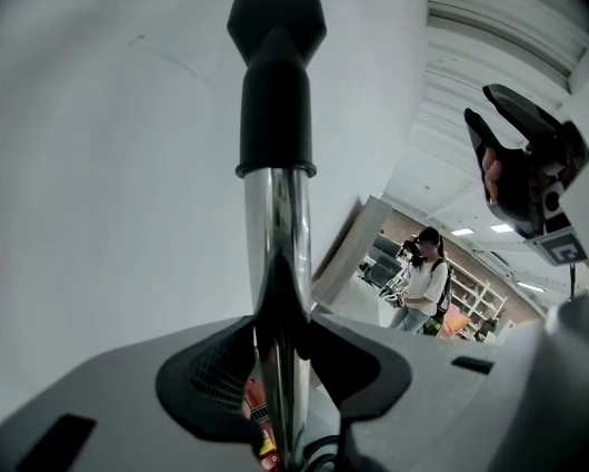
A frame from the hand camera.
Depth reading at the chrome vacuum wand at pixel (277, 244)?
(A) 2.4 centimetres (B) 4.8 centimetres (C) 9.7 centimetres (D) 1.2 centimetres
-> C
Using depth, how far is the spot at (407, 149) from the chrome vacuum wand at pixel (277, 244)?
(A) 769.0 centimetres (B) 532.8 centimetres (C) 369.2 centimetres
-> C
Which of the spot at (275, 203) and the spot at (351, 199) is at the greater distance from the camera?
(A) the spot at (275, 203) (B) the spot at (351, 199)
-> B
